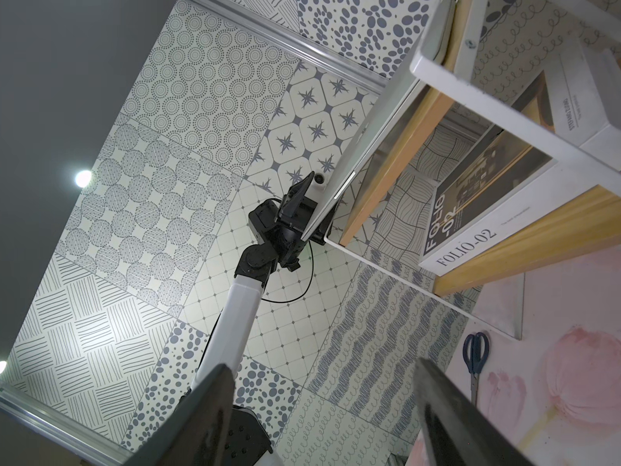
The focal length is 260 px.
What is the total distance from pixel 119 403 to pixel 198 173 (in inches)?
21.81

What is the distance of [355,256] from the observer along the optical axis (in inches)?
16.56

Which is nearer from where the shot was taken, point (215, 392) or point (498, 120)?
point (215, 392)

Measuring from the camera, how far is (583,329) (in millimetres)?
332

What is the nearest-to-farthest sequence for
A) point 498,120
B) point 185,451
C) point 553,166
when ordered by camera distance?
point 185,451, point 498,120, point 553,166

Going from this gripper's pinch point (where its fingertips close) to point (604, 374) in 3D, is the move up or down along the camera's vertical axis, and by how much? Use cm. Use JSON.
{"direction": "down", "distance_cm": 10.6}

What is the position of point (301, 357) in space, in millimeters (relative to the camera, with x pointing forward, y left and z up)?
(629, 19, -276)

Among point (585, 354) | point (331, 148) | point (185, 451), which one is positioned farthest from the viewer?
point (331, 148)

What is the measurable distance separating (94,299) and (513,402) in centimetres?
87.2

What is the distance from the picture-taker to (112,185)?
0.644 m

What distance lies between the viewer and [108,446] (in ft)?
2.134

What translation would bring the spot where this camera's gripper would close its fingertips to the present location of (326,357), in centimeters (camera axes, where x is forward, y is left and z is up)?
(53.1, -3.5, -22.7)

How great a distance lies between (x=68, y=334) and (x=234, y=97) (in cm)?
66.9

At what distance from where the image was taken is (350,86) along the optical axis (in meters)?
0.627

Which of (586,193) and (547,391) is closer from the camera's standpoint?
(586,193)

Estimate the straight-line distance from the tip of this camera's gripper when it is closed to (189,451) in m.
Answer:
0.045

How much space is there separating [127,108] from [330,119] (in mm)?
492

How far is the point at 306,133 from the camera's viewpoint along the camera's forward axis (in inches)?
24.84

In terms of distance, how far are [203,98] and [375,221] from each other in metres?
0.501

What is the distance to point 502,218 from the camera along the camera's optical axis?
28.4cm

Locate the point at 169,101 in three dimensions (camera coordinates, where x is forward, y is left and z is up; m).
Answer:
(0.641, 0.340, 0.298)

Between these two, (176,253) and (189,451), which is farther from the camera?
(176,253)

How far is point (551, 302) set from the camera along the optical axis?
38.9 centimetres

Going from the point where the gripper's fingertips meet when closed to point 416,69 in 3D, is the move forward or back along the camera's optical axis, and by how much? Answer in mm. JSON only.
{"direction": "forward", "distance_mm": 60}

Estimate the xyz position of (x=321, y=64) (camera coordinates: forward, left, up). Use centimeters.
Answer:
(61.8, -2.7, 37.7)

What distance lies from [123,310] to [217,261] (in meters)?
0.253

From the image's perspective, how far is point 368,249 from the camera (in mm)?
623
